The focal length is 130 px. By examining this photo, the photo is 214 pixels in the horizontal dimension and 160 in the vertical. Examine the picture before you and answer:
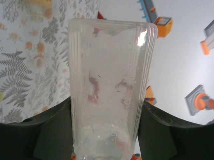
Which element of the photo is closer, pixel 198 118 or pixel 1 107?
pixel 1 107

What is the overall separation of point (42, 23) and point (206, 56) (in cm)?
64.6

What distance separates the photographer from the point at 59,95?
52.0cm

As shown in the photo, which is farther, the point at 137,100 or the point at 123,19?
the point at 123,19

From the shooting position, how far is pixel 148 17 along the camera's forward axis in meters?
0.627

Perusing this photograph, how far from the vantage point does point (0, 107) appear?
1.026ft

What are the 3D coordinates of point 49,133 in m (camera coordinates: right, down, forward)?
(-0.032, 0.030, 0.073)

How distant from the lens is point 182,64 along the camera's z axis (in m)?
0.594

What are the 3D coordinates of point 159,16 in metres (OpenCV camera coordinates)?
(0.246, -0.298, 0.609)

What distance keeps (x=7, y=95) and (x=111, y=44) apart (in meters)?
0.350

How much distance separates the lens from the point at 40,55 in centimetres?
38.9

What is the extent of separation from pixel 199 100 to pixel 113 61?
66.0 centimetres

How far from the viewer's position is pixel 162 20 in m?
0.608

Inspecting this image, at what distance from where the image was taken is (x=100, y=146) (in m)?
0.108

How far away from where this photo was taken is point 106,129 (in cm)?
10.4

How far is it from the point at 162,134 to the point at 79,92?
0.192 ft

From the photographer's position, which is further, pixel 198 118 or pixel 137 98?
pixel 198 118
